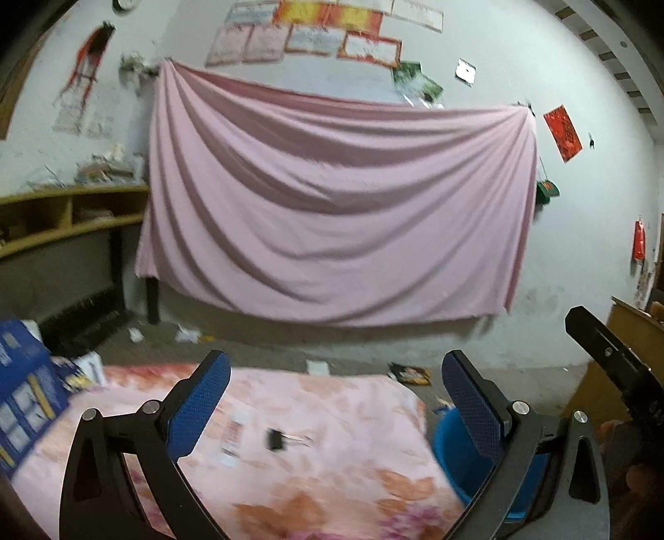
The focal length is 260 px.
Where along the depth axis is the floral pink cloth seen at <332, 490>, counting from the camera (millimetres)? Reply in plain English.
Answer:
About 173mm.
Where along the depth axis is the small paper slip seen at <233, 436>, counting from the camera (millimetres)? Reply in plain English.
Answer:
About 217mm.
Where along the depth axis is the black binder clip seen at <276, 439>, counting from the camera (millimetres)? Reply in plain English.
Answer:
About 228mm.
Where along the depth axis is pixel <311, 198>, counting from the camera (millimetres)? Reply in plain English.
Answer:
About 962mm.
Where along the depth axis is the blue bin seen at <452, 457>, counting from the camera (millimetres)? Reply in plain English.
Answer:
About 394mm.
